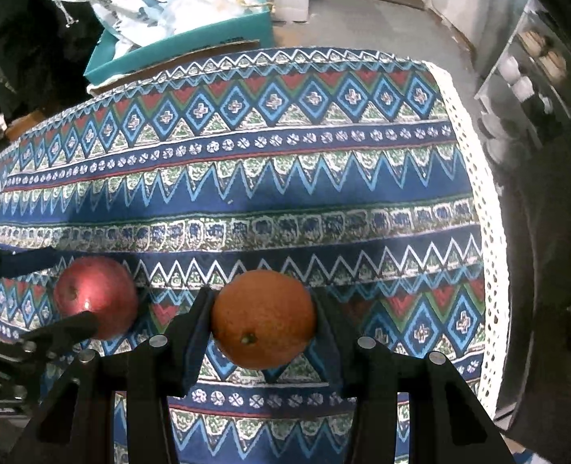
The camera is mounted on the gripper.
Please tell me the depth of the surface at (240, 385) as seen from the camera.
15.2 cm
Check which of the surface at (225, 433) and the surface at (65, 164) is farther from the camera.
The surface at (65, 164)
which one is more distant the surface at (468, 295) or the surface at (281, 49)
The surface at (281, 49)
What's the camera depth reading for the surface at (412, 339)?
15.2 cm
Need depth of the surface at (243, 378) from the camera.
15.5 cm
